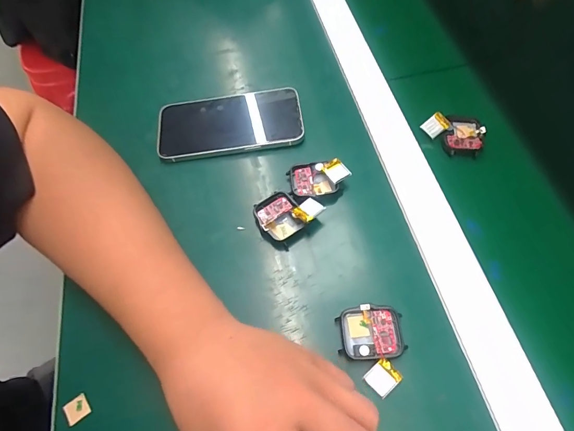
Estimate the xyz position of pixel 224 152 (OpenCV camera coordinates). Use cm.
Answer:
(-6.1, -6.1, 35.6)

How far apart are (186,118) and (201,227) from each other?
124mm

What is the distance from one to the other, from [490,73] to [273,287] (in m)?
1.44

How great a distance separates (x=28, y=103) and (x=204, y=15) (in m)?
0.48

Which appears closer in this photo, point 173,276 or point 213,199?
point 173,276

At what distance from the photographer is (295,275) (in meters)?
0.30

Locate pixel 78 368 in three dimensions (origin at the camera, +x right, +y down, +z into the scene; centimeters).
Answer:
(-15.6, 11.4, 27.1)

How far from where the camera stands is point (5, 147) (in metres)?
0.25

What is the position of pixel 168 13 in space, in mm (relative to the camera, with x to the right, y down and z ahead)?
(-209, -356, 641)

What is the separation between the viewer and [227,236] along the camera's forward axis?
1.050ft

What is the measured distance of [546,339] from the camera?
906mm

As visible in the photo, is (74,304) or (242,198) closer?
(74,304)

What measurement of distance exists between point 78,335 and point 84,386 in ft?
0.12

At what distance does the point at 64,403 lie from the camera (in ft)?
0.86

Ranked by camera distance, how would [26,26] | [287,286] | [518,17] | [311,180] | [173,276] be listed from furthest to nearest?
[518,17] → [26,26] → [311,180] → [287,286] → [173,276]

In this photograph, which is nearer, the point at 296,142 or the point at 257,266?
the point at 257,266

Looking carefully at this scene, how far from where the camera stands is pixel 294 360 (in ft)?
0.72

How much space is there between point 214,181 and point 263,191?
52 millimetres

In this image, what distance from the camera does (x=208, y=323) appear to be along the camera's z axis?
237mm

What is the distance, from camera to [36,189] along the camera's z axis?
0.862ft

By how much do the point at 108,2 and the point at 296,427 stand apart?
735 millimetres

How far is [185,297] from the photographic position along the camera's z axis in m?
0.25

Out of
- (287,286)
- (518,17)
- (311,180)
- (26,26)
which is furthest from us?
(518,17)
